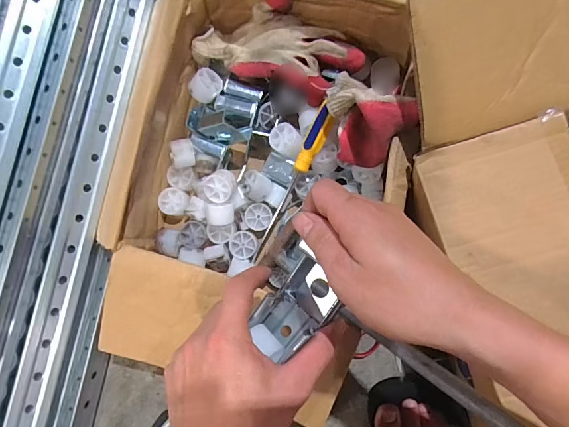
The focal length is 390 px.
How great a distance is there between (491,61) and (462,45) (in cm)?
3.2

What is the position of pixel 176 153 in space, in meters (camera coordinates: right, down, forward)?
(-0.131, -0.072, 0.465)

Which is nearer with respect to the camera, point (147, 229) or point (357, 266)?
point (357, 266)

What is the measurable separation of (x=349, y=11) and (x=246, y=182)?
0.237m

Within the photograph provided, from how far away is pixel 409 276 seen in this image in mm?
207

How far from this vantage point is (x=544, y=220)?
1.134 ft

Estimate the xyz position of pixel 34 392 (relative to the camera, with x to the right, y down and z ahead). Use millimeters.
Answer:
(-275, 197, 425)

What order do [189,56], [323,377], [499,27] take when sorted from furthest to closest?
[189,56] → [323,377] → [499,27]

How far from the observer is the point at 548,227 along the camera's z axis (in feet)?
1.129

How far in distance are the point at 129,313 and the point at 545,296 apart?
1.313ft

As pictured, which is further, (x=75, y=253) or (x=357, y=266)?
(x=75, y=253)

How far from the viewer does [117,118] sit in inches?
18.24

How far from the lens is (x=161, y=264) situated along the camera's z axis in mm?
394

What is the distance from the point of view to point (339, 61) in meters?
0.451

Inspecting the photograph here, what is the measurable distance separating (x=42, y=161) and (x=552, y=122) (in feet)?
1.682

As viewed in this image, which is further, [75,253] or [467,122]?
[75,253]

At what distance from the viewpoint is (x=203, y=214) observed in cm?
47.6

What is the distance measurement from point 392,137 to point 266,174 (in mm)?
160

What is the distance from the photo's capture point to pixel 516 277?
0.339m

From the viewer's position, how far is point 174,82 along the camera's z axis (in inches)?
18.37

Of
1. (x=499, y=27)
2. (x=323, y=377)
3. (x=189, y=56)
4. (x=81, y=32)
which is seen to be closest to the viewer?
(x=499, y=27)

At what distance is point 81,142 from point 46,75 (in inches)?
3.11

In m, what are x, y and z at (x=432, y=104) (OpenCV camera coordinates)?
(0.133, -0.098, 0.347)
